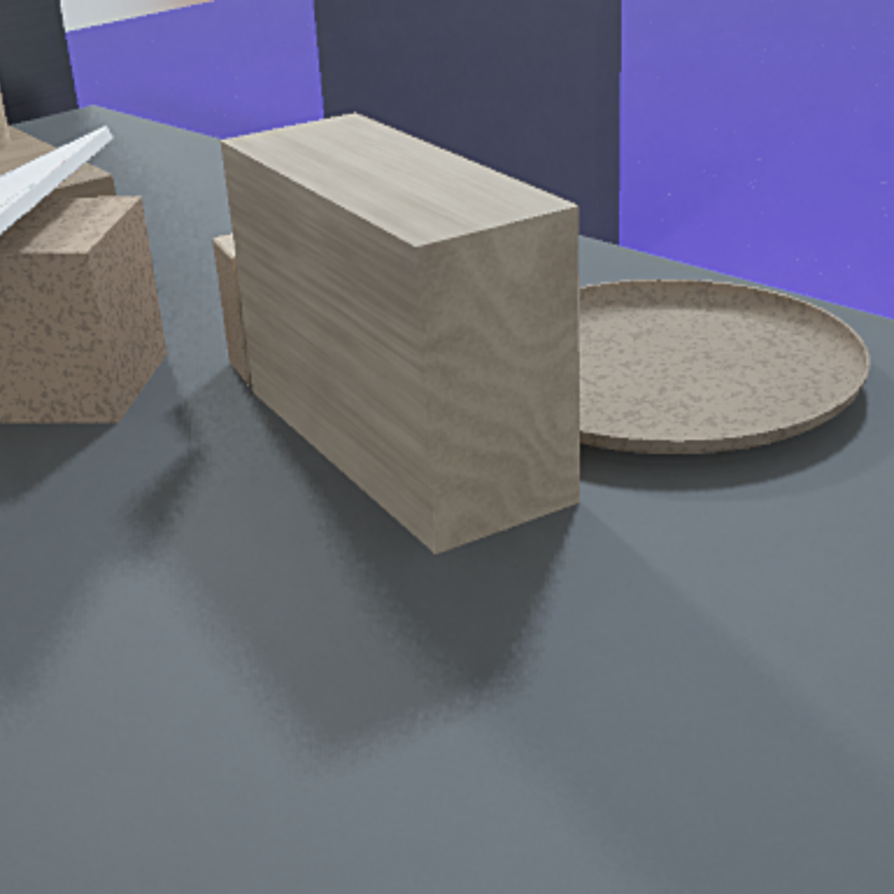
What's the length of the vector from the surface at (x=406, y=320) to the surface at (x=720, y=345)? Approximately 19.0 cm
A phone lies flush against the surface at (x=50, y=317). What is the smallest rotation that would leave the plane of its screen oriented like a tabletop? Approximately 90°
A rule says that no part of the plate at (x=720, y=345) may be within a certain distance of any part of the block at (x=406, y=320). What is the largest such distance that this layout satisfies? Approximately 0.6 cm
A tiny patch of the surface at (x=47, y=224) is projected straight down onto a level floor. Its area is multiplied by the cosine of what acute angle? Approximately 0°
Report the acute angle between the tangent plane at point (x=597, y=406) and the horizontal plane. Approximately 0°
